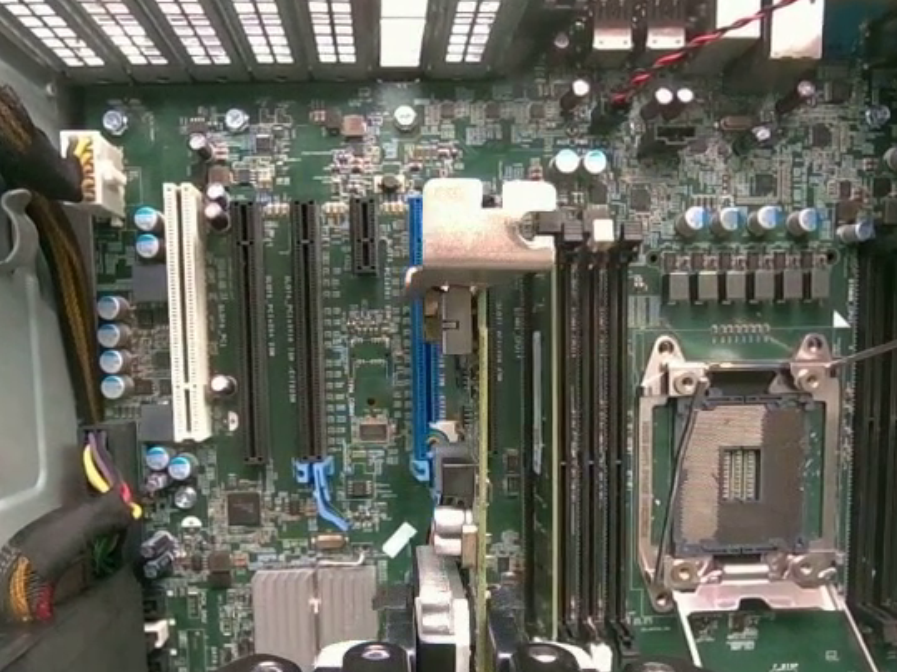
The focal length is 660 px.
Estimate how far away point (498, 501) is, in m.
0.239
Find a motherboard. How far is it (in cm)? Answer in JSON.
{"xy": [621, 415], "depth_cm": 23.3}
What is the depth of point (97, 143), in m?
0.203
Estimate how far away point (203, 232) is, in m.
0.227
